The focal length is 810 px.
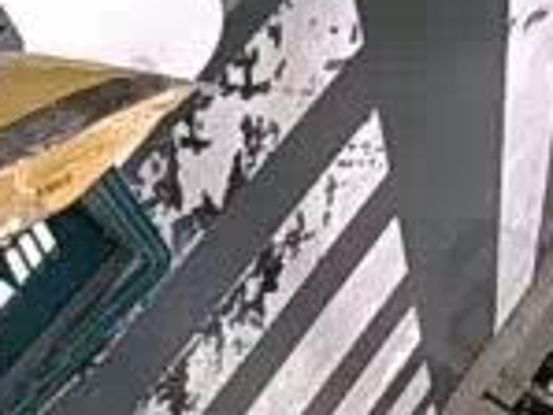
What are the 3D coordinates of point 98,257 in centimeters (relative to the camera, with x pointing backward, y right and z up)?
(-36.0, -8.0, -2.3)

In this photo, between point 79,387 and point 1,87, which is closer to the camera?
point 1,87

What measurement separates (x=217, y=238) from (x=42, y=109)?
2053mm

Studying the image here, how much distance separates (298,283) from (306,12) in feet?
3.536

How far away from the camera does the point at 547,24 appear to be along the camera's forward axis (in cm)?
363.1

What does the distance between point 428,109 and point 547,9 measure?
93.7cm

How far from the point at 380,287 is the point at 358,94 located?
1.284 meters

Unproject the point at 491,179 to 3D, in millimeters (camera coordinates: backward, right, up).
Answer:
(-4107, 1088, 138)

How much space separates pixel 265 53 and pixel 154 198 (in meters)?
0.453

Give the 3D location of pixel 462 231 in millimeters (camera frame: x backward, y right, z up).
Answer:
(-4169, 955, -128)

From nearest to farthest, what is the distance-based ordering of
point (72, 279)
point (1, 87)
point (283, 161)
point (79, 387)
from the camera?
point (1, 87), point (72, 279), point (79, 387), point (283, 161)

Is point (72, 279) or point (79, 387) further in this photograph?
point (79, 387)

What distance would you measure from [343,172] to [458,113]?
81.9 cm

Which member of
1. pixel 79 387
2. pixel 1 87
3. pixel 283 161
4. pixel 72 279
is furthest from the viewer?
pixel 283 161

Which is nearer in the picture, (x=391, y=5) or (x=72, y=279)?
(x=72, y=279)

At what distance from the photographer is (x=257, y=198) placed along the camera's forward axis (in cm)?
230.8

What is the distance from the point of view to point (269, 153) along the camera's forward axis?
2238 mm

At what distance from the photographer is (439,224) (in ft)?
12.456

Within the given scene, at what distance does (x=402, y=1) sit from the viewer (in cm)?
245.5

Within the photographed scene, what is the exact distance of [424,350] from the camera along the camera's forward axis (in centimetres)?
471.0

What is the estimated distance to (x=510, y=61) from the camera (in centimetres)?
347.7

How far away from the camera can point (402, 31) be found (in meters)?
2.553

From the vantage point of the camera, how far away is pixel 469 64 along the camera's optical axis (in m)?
3.127
